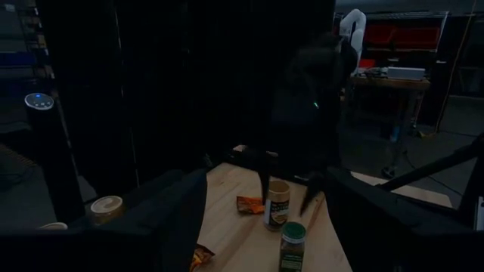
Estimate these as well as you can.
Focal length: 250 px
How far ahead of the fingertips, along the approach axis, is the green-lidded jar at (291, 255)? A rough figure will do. 25 cm
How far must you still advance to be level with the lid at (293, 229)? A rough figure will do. 27 cm
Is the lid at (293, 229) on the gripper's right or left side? Right
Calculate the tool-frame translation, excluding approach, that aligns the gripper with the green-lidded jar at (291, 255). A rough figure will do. Right by 8 cm; down by 30 cm
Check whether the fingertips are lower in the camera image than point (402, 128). Yes
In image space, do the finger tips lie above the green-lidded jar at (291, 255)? Yes
